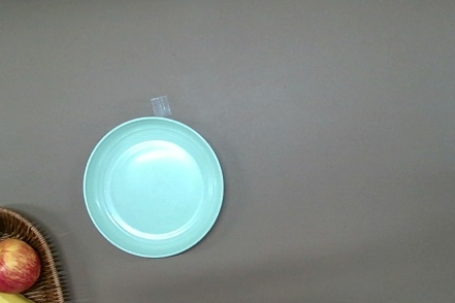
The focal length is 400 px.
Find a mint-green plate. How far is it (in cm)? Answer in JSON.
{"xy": [152, 183], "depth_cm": 58.0}
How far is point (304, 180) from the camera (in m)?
0.577
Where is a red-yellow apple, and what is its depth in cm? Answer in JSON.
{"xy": [10, 267], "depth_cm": 52.7}
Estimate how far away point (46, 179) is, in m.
0.594
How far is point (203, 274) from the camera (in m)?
0.592
